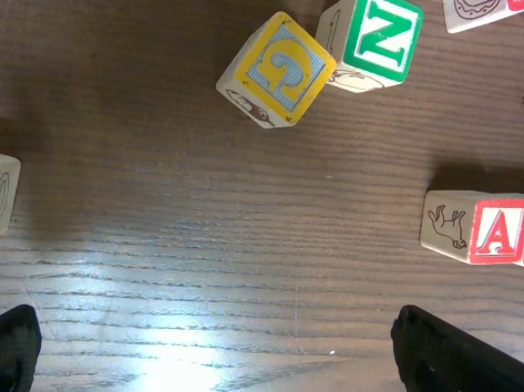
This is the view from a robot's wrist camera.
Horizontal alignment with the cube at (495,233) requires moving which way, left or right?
Right.

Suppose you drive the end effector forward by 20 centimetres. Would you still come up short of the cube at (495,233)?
Nope.

